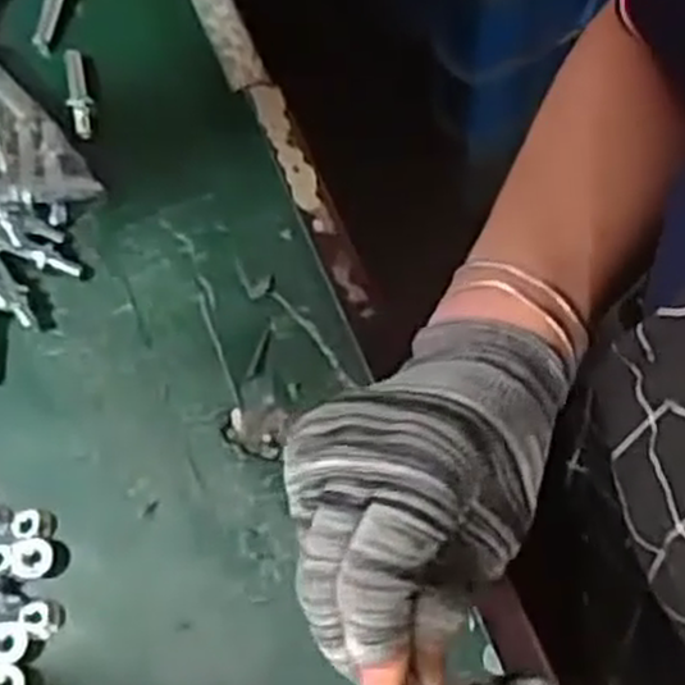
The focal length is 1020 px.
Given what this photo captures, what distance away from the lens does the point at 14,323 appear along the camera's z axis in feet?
1.577

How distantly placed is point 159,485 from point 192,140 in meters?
0.171

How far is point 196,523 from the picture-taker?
1.479 ft

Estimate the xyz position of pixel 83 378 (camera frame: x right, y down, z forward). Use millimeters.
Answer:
(-114, 16, 478)

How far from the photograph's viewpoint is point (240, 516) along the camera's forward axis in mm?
450

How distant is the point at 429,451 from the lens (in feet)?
0.960

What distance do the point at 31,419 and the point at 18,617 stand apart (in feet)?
0.284

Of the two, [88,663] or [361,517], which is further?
[88,663]

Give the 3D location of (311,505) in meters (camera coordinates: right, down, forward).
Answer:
(-0.009, 0.050, 0.316)

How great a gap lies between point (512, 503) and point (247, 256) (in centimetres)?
21.9

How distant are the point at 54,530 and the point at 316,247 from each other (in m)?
0.169

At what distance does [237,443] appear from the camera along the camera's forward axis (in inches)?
18.23

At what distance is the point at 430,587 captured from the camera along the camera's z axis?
1.016 feet

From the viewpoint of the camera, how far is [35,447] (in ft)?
1.541

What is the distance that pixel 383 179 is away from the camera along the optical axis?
1.339m

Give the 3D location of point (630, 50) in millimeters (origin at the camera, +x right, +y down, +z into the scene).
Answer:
(118, -119, 406)

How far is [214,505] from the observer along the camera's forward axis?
17.84 inches

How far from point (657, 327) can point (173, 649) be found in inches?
9.75

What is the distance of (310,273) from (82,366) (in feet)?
0.361
